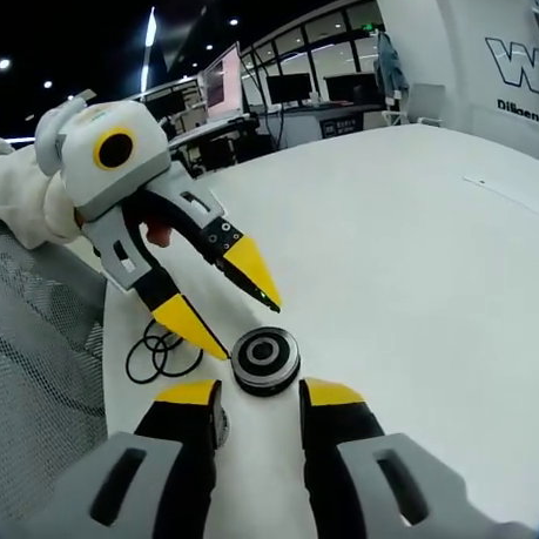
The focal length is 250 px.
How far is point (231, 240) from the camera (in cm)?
15.3
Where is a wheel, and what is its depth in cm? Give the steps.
Position in the image: (264, 361)
Edges: (231, 367), (299, 356)
Span in pixels = sqrt((299 - 231)**2 + (367 - 356)**2) = 69 px
Physical span ~ 4.0 cm
Distance from the camera = focal length * physical span / span in pixels = 250 * 4.0 / 69 = 14.5 cm
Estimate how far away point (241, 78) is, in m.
0.561
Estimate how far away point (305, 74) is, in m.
2.133
